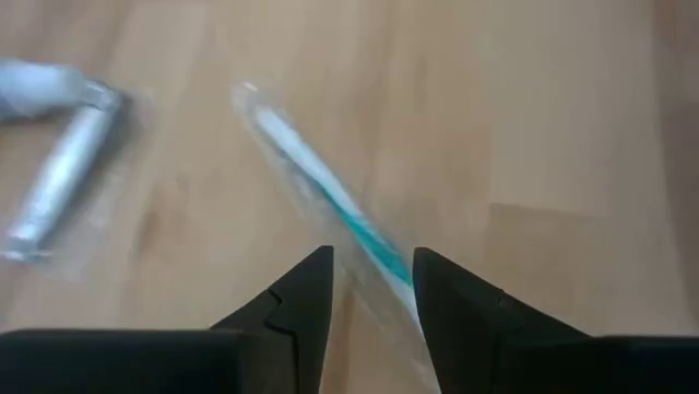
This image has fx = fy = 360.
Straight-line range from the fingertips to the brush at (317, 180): 0.049 metres.
